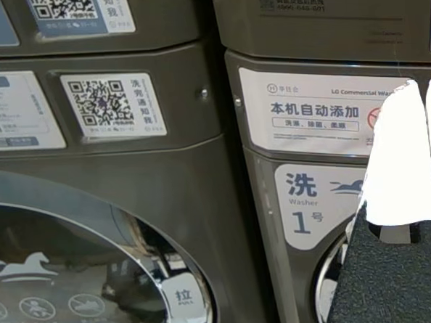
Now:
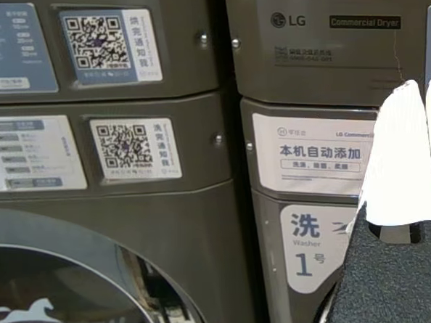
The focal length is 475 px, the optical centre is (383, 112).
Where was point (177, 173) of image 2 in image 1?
[161, 130]
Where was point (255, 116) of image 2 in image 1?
[242, 71]
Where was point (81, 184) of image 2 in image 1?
[59, 143]
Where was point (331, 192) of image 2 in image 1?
[328, 152]
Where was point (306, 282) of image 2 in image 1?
[304, 239]
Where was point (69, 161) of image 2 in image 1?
[42, 119]
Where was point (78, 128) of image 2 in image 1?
[48, 85]
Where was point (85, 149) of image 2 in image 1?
[58, 107]
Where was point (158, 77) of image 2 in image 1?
[130, 28]
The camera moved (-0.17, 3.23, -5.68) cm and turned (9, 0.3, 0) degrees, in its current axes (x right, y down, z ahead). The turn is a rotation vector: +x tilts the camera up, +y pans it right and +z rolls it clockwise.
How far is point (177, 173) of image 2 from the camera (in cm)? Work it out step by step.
Same point in image 1: (161, 130)
Lens distortion: small
Corrected for the turn = (161, 130) rotated by (-9, -0.3, 0) degrees = (154, 206)
Parallax in y = 206 - 173 = 33 px
Pixels from centre = 206 - 112 = 94 px
Depth = (focal length * move down - pixels from centre * move ahead) / parallax = (475 * 3.23 - 94 * (-5.68)) / 33 = (1534.25 - (-533.92)) / 33 = 2068.17 / 33 = 62.7 cm
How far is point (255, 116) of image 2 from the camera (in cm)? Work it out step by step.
Same point in image 1: (242, 71)
Lens distortion: small
Corrected for the turn = (242, 71) rotated by (-9, -0.3, 0) degrees = (239, 146)
Parallax in y = 146 - 116 = 30 px
Pixels from centre = 146 - 112 = 34 px
Depth = (focal length * move down - pixels from centre * move ahead) / parallax = (475 * 3.23 - 34 * (-5.68)) / 30 = (1534.25 - (-193.12)) / 30 = 1727.37 / 30 = 57.6 cm
